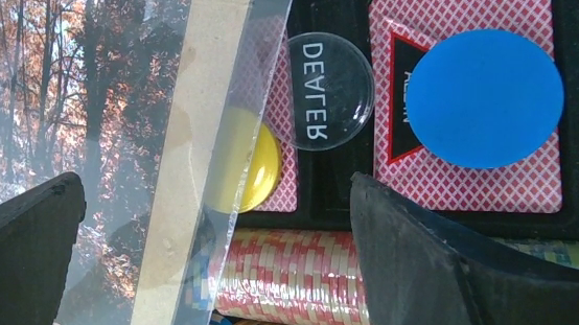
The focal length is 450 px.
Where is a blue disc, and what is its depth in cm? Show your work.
Position in the image: (484, 89)
Edge pixels: (484, 30), (484, 167)
Apparent size = 167 − 30 = 137 px
Real size ≈ 4.8 cm
Distance = focal length × real size / apparent size = 450 × 4.8 / 137 = 15.8 cm
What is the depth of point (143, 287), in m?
0.21
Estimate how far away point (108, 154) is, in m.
0.22
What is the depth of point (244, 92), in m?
0.17
